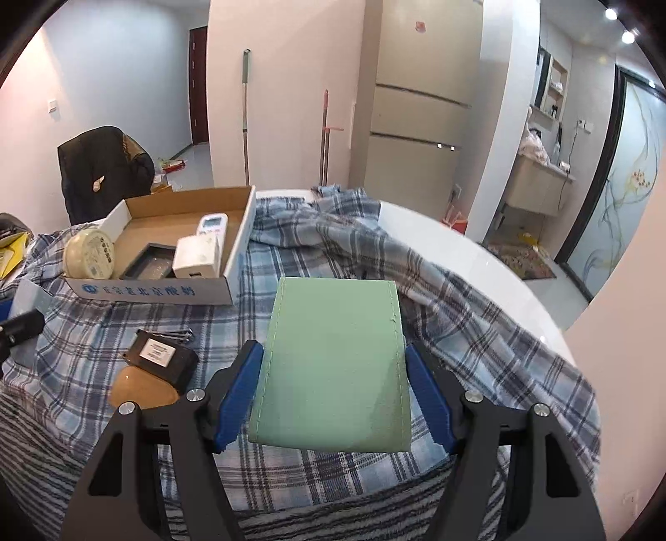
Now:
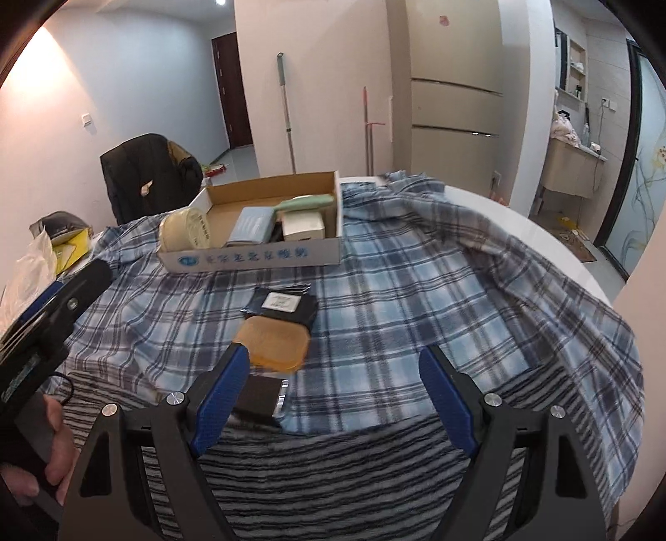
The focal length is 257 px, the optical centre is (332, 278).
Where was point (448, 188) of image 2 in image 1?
[386, 207]
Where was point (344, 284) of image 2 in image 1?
[232, 332]
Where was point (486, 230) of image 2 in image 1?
[417, 271]
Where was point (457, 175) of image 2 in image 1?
[414, 187]
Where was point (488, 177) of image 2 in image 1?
[448, 190]
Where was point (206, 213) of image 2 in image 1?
[122, 229]
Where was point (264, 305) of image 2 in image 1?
[142, 353]
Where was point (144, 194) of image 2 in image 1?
[95, 189]
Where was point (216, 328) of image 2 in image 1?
[106, 370]
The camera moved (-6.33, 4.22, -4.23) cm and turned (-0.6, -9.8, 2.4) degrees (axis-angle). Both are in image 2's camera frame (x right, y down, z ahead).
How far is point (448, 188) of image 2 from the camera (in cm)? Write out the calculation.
Match in image 1: (386, 207)
Lens distortion: too large to triangulate
Estimated depth ≈ 43.8 cm
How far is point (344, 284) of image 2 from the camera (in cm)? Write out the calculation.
Match in image 1: (232, 332)
Lens distortion: too large to triangulate
Estimated depth ≈ 26.8 cm
